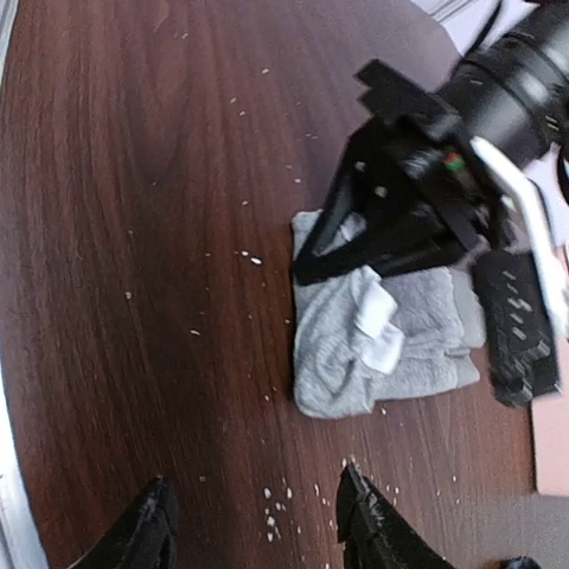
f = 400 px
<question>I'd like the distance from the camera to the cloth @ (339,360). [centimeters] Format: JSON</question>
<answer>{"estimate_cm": 16.4}</answer>
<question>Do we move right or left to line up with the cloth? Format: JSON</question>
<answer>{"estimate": "right"}</answer>
